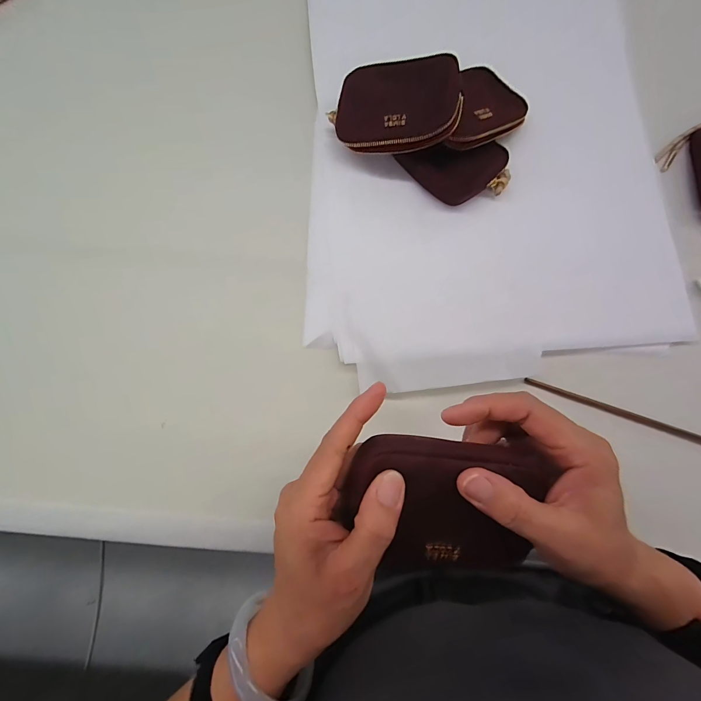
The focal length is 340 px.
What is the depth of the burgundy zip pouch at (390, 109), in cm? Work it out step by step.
Edges: (337, 103), (462, 103)
True span: about 12.4 cm
Span in pixels = 462 - 337 = 125 px
Distance from the camera = focal length * true span / span in pixels = 340 * 12.4 / 125 = 33.7 cm
